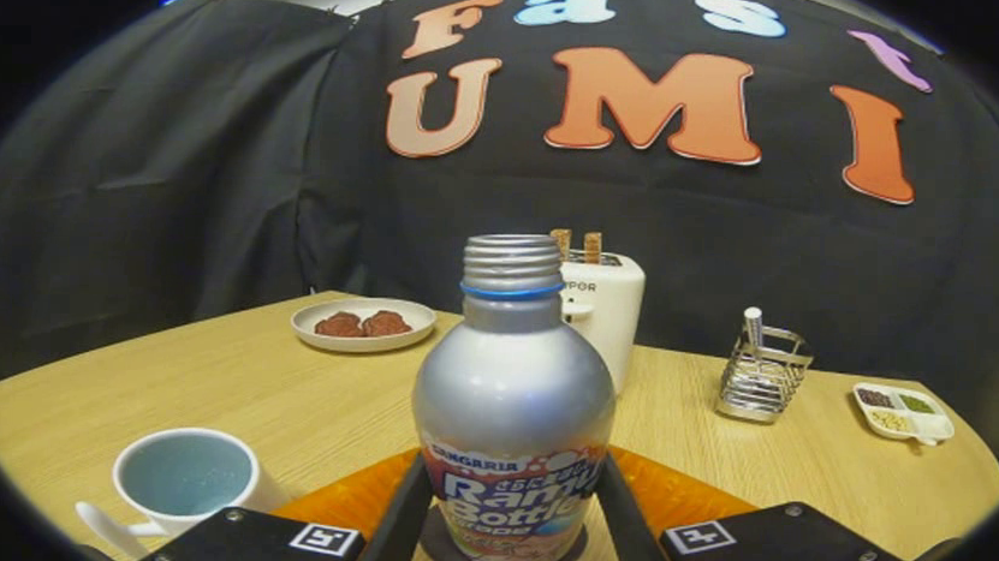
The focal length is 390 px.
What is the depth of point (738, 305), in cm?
54.1
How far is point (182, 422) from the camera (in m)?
0.25
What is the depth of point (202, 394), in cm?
30.3
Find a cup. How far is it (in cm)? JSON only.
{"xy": [190, 473], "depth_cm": 13.2}
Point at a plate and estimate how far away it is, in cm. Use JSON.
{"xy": [415, 314], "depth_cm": 55.5}
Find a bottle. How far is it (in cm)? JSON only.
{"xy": [517, 389], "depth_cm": 10.0}
